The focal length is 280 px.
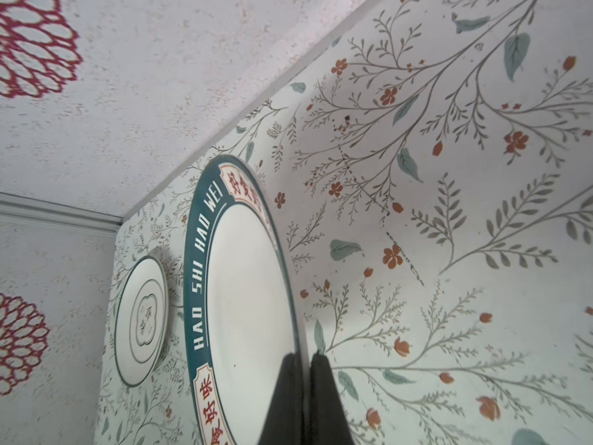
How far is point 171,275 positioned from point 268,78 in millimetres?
315

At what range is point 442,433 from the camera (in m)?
0.177

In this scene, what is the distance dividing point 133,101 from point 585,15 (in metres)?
0.483

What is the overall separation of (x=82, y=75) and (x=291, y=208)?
31.9 centimetres

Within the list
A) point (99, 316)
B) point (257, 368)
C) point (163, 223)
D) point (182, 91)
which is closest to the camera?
point (257, 368)

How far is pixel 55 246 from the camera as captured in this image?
616mm

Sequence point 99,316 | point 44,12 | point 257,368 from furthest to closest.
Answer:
point 99,316, point 44,12, point 257,368

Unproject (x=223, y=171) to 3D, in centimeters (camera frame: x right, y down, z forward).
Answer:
(-4.3, -2.9, 16.7)

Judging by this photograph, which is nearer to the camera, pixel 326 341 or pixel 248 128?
pixel 326 341

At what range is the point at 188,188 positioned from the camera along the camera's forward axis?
46.5 centimetres

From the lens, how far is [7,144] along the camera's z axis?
0.446 meters

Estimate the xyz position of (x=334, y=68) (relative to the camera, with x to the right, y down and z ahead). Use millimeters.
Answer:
(42, -156, 296)

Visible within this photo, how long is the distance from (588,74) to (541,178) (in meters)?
0.062

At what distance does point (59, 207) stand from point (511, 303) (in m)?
0.788

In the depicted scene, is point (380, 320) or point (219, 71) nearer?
point (380, 320)

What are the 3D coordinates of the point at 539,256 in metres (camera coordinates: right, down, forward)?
(0.144, 0.018, 0.159)

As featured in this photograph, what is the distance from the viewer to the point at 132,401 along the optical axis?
453 millimetres

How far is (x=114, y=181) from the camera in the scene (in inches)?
22.57

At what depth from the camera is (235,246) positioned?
0.186 m

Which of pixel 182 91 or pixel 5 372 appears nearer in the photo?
pixel 182 91

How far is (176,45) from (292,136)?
18.2 centimetres

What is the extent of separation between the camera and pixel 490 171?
18.3 centimetres

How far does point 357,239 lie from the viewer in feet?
0.787
